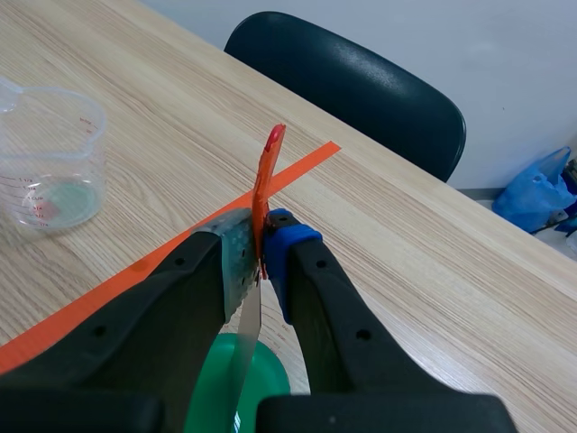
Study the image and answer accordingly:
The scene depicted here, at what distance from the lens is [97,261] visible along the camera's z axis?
0.28 m

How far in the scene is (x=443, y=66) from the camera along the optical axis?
1090 millimetres

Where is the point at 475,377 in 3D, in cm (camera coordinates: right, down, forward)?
(14.9, 13.4, 28.6)

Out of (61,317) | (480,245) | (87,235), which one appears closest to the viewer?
(61,317)

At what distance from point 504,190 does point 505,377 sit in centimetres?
169.7

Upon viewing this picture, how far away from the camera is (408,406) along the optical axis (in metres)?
0.04

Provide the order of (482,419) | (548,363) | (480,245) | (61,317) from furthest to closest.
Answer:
(480,245)
(548,363)
(61,317)
(482,419)

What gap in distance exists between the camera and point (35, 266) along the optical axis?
10.30 inches

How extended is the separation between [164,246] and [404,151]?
1.222 ft

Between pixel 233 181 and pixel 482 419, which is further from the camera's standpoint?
pixel 233 181

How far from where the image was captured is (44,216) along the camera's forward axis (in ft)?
0.87

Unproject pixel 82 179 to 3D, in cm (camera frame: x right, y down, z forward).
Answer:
(-15.8, -2.6, 26.1)

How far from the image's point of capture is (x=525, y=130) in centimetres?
142.6

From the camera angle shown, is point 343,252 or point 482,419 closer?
point 482,419

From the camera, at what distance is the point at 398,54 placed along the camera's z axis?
1020mm

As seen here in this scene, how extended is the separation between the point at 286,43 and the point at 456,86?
2.686ft

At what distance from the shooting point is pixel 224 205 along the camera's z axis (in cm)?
35.3

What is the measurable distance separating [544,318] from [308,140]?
33.3 cm

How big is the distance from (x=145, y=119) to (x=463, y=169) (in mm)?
1441

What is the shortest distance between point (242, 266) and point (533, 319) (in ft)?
1.16

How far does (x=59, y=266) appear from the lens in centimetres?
26.6

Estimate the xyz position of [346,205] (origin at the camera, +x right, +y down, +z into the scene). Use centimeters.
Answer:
(5.9, -1.0, 39.7)

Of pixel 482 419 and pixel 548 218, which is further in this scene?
pixel 548 218
